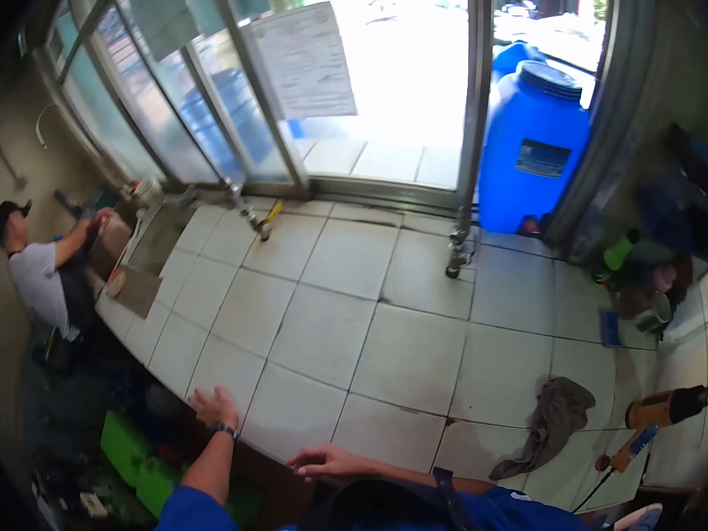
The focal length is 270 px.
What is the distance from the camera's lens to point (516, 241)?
57.3 cm

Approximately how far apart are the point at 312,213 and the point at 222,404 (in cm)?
56.1

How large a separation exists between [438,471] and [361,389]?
254mm

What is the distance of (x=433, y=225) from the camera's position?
659 mm

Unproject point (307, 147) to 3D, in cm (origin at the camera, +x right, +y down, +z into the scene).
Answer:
(-38.3, -94.2, 202.0)

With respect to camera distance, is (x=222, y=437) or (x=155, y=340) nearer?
(x=222, y=437)

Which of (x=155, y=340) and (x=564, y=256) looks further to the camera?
(x=155, y=340)

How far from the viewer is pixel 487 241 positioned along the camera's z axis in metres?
0.591

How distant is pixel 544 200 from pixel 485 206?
0.149 meters

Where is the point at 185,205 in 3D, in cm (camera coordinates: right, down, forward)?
(-68.9, -24.1, 93.7)

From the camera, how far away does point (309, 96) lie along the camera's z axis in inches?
20.39

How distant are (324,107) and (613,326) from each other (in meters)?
0.855

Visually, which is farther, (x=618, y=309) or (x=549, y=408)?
(x=618, y=309)

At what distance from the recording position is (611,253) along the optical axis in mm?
383

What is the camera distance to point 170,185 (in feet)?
3.261

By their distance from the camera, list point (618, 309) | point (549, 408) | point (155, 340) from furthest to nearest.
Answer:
point (155, 340)
point (618, 309)
point (549, 408)

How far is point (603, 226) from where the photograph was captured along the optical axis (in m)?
0.376

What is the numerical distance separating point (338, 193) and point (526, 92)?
59.3cm

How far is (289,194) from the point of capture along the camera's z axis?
784 millimetres

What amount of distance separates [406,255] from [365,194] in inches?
9.79

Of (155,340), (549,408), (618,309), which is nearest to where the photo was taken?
(549,408)

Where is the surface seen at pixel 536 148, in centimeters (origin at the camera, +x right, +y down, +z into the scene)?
(31.0, -20.4, 35.8)

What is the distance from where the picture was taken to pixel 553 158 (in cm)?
36.3
